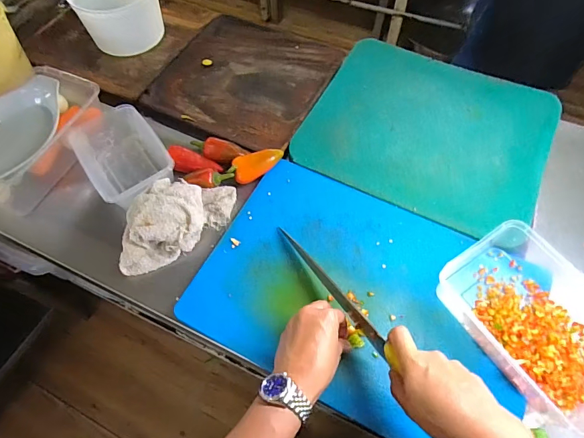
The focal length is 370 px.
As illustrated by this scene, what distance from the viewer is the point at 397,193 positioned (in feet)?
1.93

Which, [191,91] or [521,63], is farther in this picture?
[521,63]

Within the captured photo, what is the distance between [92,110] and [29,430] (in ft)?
3.46

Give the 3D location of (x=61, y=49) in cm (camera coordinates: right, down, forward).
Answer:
(-47.6, -35.0, 77.5)

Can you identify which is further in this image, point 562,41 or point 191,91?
point 562,41

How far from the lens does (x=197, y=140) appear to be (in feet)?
2.17

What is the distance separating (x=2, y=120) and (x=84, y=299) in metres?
0.83

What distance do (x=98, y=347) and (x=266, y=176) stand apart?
3.340 feet

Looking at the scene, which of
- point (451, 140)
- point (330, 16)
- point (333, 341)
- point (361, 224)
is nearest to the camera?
point (333, 341)

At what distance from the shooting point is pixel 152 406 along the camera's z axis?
1208mm

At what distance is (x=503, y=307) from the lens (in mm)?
491

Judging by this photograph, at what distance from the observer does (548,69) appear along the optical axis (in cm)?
100.8

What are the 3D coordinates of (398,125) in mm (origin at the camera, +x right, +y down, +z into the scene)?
(185, -163, 652)

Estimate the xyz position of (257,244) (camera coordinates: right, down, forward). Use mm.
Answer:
(-51, 37, 553)

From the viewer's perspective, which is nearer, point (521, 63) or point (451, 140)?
point (451, 140)

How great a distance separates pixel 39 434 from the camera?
1.13 meters

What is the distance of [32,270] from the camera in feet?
3.12

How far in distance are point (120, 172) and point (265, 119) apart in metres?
0.27

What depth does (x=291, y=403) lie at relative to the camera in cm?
34.8

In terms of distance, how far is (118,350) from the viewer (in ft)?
4.13

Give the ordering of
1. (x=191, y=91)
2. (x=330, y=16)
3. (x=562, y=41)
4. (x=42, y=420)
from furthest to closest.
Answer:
(x=330, y=16)
(x=42, y=420)
(x=562, y=41)
(x=191, y=91)

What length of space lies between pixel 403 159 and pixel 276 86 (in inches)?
11.14

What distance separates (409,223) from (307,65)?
389mm
